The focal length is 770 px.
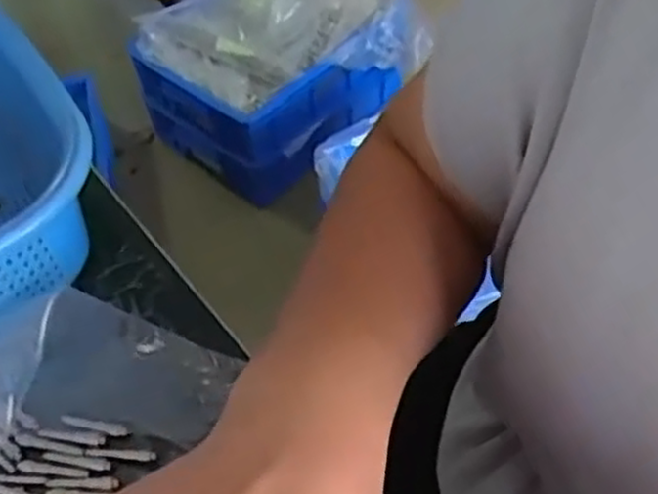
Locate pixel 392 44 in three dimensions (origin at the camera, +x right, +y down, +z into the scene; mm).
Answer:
(109, -344, 1327)

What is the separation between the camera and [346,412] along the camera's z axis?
0.262 meters

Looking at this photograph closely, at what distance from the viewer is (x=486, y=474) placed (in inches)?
16.67

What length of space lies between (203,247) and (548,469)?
1.042 meters

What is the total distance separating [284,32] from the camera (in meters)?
1.274

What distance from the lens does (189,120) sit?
135.4 cm

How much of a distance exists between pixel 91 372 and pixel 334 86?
107.6cm

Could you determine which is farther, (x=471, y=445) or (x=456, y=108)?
(x=471, y=445)

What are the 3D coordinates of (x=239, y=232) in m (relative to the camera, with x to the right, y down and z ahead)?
(-0.159, -0.025, 1.371)

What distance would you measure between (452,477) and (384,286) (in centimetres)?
17.0

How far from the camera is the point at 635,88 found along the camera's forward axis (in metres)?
0.231

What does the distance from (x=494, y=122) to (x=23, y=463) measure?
23.2 cm

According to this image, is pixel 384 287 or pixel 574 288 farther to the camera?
pixel 384 287

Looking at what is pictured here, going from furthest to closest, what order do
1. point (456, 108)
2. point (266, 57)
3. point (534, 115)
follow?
point (266, 57) → point (456, 108) → point (534, 115)

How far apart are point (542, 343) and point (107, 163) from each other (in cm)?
143.1

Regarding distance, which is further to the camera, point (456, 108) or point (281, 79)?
point (281, 79)

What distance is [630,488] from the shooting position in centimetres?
27.4

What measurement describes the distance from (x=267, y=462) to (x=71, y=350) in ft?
0.398

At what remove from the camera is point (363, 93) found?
1438 mm

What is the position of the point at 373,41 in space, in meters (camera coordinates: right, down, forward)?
(0.075, -0.340, 1.294)

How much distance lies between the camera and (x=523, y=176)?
317 millimetres

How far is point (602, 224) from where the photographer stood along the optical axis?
244 mm

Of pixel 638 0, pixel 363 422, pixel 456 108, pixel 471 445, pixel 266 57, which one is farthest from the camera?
pixel 266 57
